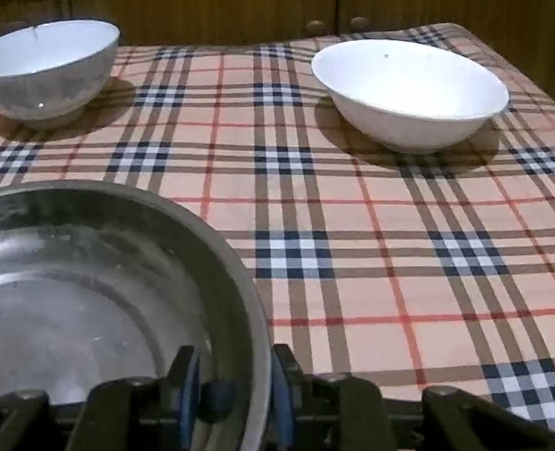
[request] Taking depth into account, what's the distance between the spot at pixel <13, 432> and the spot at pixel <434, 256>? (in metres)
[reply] The spot at pixel <13, 432> and the spot at pixel <434, 256> are 0.249 m apart.
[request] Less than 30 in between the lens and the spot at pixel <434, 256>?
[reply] Yes.
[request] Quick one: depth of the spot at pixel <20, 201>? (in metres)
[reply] The depth of the spot at pixel <20, 201> is 0.212 m.
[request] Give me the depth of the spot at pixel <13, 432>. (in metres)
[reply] In this image, the depth of the spot at pixel <13, 432> is roughly 0.067 m.
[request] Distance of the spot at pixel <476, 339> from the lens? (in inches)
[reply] Relative to the camera, the spot at pixel <476, 339> sits at a depth of 9.0 in.
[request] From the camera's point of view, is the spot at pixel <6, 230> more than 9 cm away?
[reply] Yes.
